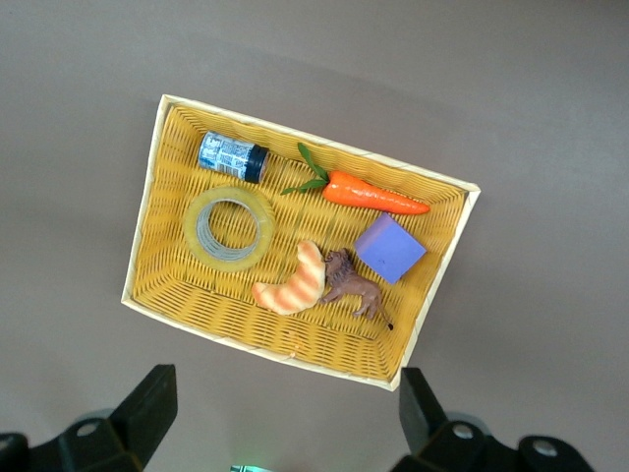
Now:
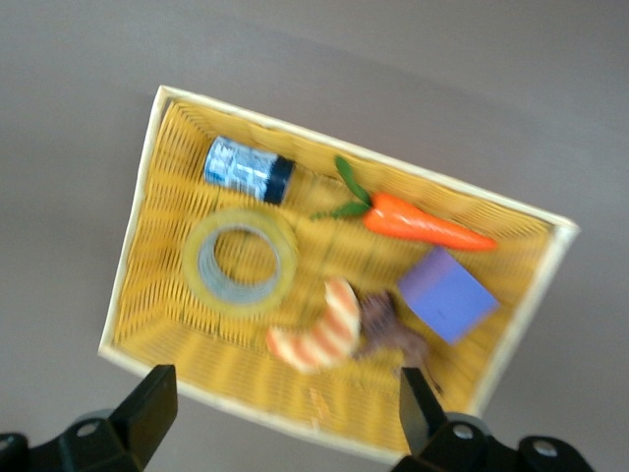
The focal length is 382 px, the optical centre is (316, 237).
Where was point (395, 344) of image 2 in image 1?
[354, 291]
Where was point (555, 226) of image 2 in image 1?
[466, 190]
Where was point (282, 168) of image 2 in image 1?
[257, 154]
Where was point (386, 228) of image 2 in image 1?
[341, 199]
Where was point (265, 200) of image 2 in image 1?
[246, 179]
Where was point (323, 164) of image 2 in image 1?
[291, 151]
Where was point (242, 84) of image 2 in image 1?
[225, 90]
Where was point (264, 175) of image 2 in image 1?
[244, 160]
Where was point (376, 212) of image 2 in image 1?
[333, 186]
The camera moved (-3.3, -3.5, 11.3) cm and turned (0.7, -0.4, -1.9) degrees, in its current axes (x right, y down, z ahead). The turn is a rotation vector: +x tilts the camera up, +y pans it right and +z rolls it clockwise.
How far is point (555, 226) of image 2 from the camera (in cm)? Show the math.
In image 1: (466, 190)
Lens distortion: small
Without the rotation = (466, 190) rotated by (-0.7, 0.4, 1.9) degrees = (470, 200)
Disparity in x = 470 - 555 = -85 px
Pixels from centre = 470 - 316 = 154 px
Depth = (focal length * move right - pixels from centre * move ahead) / disparity = (382 * (-3.3) - 154 * 11.3) / (-85) = (-1260.6 - 1740.2) / (-85) = -3000.8 / (-85) = 35.3 cm
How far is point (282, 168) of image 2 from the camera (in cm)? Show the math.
In image 1: (257, 154)
Lens distortion: small
Without the rotation = (257, 154) rotated by (-0.7, 0.4, 1.9) degrees = (263, 157)
Disparity in x = 263 - 282 = -19 px
Pixels from centre = 263 - 316 = -53 px
Depth = (focal length * move right - pixels from centre * move ahead) / disparity = (382 * (-3.3) - (-53) * 11.3) / (-19) = (-1260.6 - (-598.9)) / (-19) = -661.7 / (-19) = 34.8 cm
